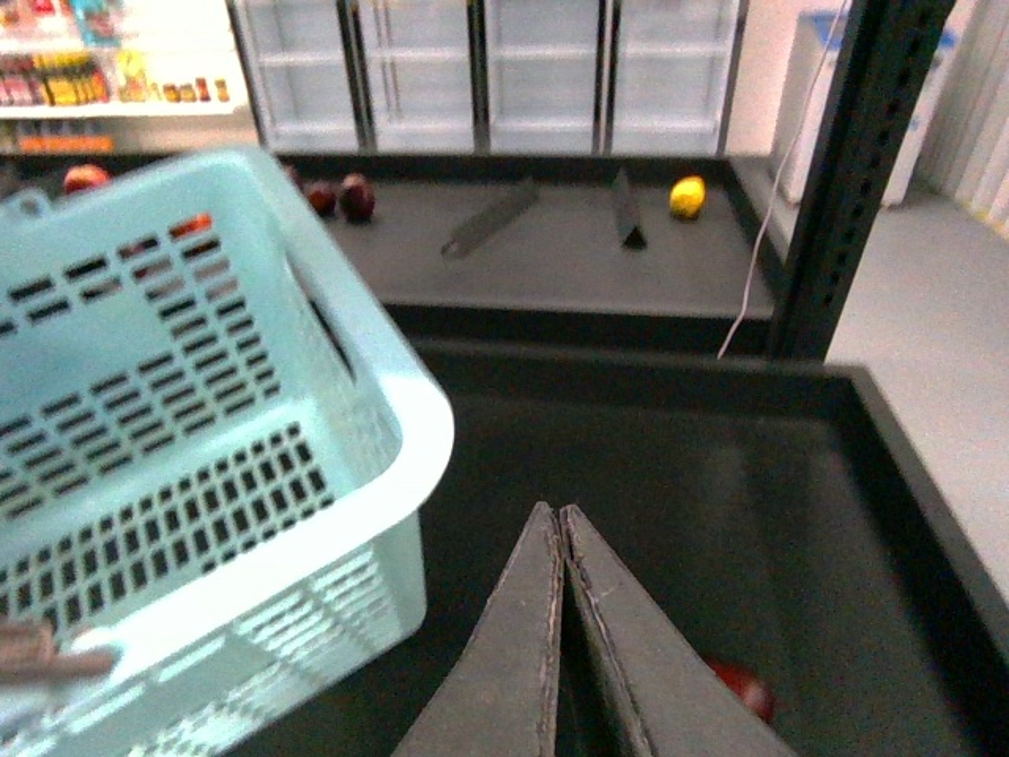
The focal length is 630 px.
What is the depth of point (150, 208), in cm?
35.1
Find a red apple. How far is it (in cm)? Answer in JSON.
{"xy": [759, 689], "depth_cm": 46.8}
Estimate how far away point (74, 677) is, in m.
0.164
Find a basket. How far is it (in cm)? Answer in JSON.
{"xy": [223, 464], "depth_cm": 44.9}
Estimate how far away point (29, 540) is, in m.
0.407
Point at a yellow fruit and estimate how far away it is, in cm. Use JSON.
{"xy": [688, 193], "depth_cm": 124.7}
